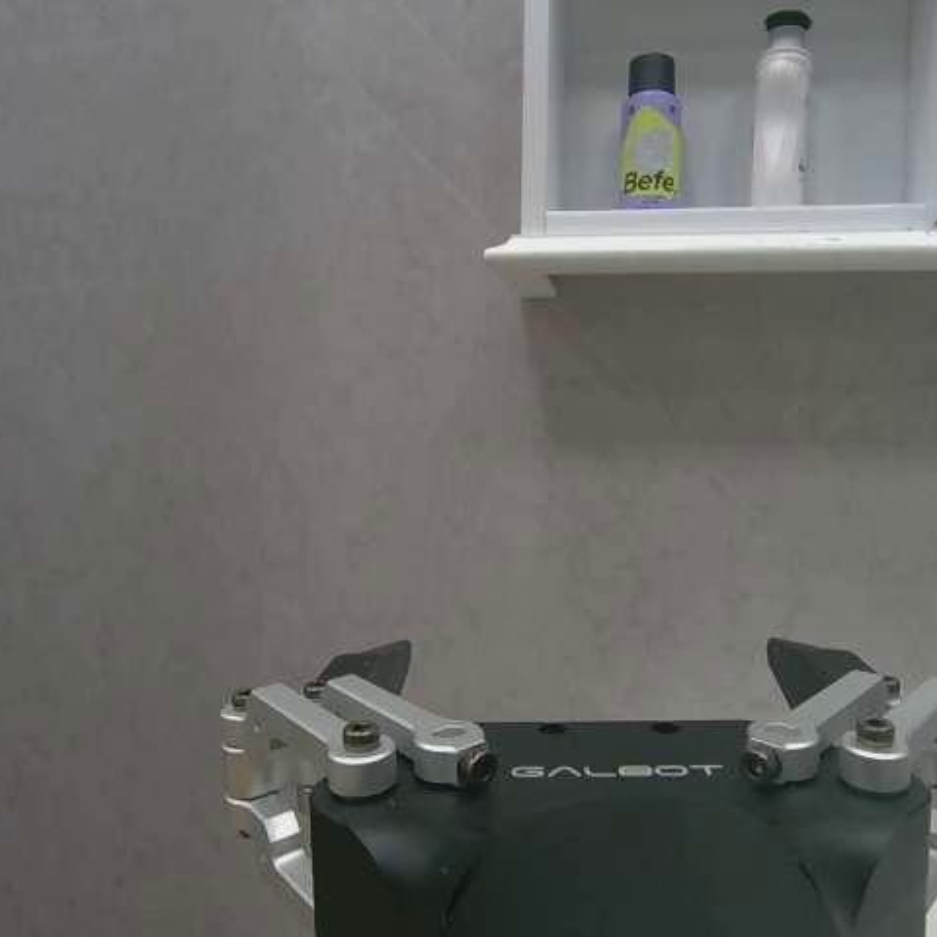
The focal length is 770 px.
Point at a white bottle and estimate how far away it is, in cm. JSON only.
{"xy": [779, 155], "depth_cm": 53.7}
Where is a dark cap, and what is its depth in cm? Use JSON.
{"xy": [654, 67], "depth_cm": 54.9}
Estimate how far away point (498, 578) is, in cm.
65.1
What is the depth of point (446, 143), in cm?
63.7
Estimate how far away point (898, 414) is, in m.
0.596
